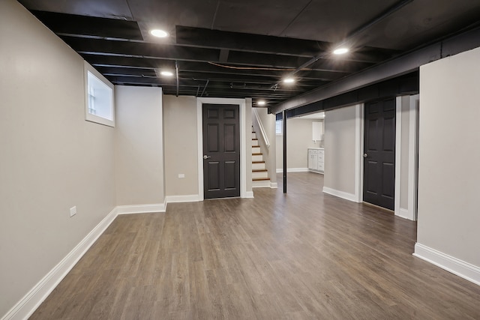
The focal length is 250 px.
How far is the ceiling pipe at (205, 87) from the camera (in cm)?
465.6
